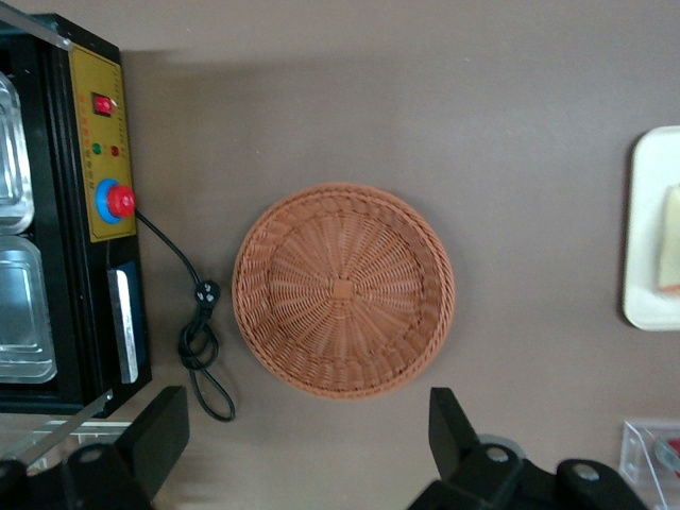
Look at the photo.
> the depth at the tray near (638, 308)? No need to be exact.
56 cm
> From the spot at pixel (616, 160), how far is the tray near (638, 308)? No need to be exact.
20 cm
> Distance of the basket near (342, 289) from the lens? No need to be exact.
58 cm
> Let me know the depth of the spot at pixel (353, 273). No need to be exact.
57 cm
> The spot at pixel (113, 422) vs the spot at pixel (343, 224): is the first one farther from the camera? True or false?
true
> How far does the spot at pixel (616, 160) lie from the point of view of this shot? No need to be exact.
53 cm
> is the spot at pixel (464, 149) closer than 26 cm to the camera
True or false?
false
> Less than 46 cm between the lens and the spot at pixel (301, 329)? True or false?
false
